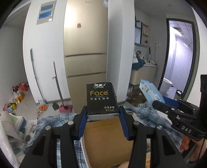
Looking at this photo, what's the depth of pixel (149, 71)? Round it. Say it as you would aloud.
One hundred forty-four centimetres
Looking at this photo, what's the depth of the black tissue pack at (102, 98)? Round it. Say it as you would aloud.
Twelve centimetres
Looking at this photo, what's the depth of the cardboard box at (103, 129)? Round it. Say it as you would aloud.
Thirty centimetres
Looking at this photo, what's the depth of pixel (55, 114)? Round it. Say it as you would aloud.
One hundred twenty-two centimetres
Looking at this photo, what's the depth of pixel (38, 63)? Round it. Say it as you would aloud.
One hundred five centimetres
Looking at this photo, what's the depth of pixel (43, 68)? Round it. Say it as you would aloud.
One hundred thirteen centimetres
